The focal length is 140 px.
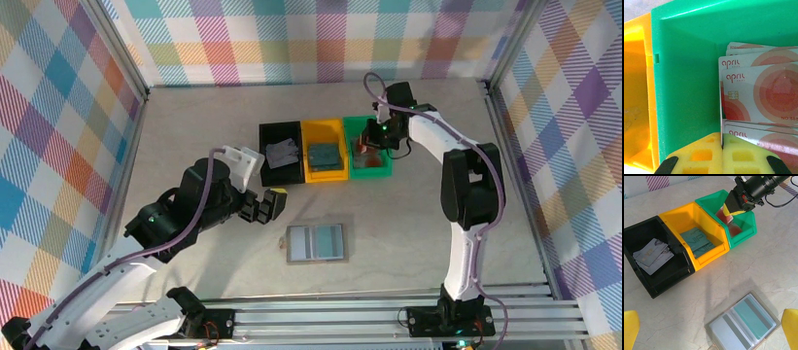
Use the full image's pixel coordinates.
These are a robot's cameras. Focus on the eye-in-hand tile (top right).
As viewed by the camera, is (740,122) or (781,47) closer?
(781,47)

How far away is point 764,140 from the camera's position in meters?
0.133

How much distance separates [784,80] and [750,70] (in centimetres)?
3.2

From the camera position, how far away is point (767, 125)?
130mm

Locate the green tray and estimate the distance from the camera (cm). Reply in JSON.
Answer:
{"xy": [689, 72], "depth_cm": 12.1}

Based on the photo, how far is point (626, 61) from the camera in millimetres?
195

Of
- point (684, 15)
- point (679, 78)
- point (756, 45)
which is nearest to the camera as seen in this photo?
point (684, 15)

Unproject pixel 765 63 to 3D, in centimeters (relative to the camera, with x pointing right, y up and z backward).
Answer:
(5.0, 2.2, -12.7)

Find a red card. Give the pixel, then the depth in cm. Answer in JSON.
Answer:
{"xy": [770, 92], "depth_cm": 12.6}

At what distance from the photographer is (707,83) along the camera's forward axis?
0.470 feet

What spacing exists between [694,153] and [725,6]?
8.0 cm

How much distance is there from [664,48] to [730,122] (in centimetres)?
9.7

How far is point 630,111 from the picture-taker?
0.202 meters

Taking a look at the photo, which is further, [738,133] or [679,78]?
[738,133]

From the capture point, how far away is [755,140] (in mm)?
138

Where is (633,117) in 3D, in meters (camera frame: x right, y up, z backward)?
(-0.108, -0.042, -0.205)

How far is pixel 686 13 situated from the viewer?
0.284ft

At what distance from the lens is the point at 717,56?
0.501 feet

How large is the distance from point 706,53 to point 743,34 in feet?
0.127
